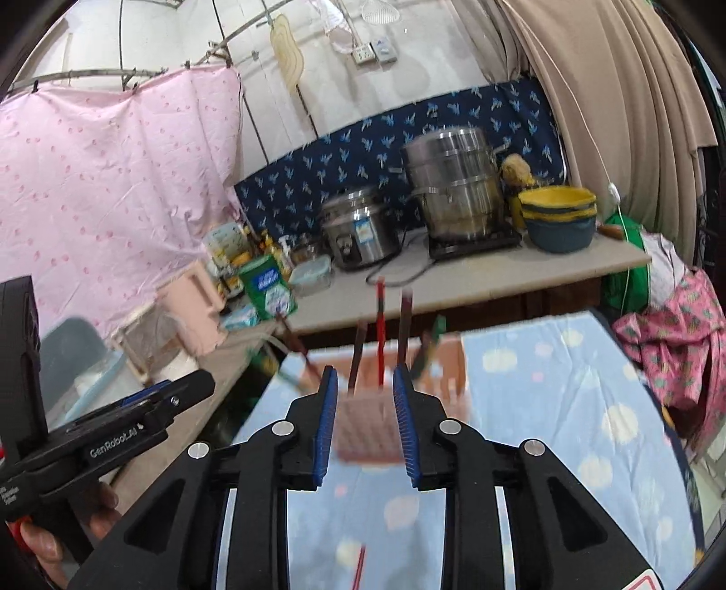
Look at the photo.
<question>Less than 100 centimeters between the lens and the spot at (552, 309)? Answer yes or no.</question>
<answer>yes</answer>
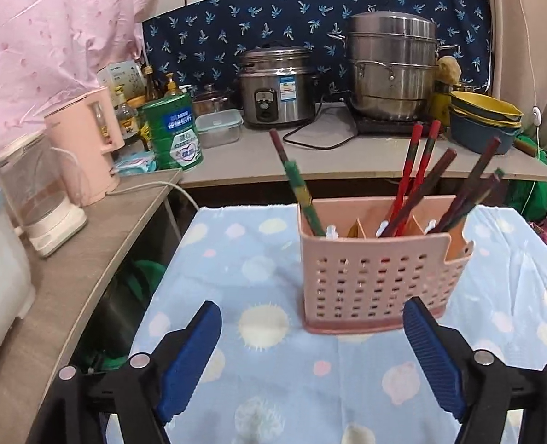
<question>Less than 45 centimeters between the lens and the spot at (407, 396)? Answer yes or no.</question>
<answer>yes</answer>
